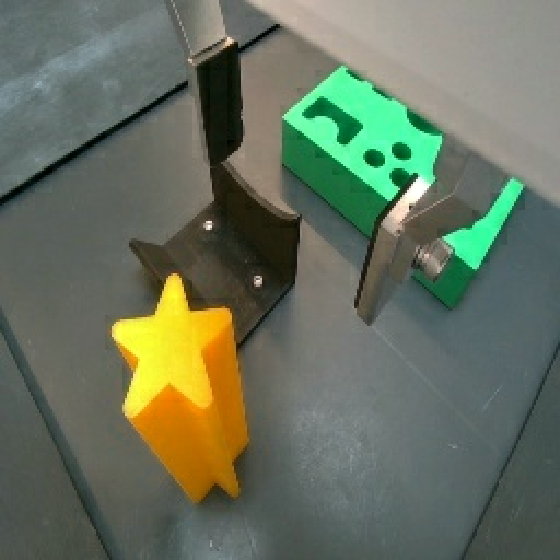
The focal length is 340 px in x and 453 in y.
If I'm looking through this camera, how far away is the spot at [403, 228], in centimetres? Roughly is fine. 11 centimetres
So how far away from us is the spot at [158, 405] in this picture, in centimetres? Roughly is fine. 14 centimetres
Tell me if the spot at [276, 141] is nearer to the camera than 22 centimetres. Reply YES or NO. NO
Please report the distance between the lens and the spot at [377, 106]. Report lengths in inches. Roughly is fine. 15 inches
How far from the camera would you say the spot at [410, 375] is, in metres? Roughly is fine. 0.30 metres
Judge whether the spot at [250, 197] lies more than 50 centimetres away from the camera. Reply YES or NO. NO
